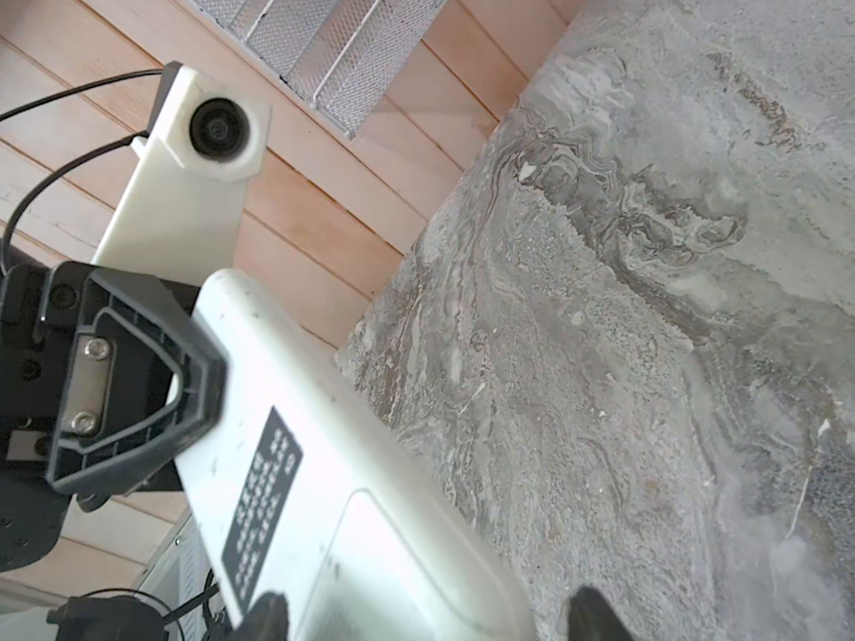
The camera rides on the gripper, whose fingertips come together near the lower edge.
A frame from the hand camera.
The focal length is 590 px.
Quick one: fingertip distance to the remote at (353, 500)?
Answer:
2.1 cm
